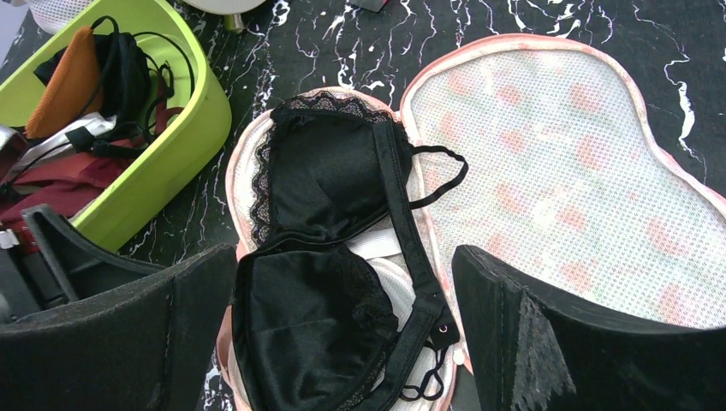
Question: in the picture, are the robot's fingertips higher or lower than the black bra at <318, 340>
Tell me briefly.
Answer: In the picture, the robot's fingertips appear higher than the black bra at <318, 340>.

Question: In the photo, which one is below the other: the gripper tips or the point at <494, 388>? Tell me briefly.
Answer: In the photo, the point at <494, 388> is below the gripper tips.

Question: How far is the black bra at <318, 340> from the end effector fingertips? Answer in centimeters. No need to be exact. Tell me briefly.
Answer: 16 cm from the fingertips.

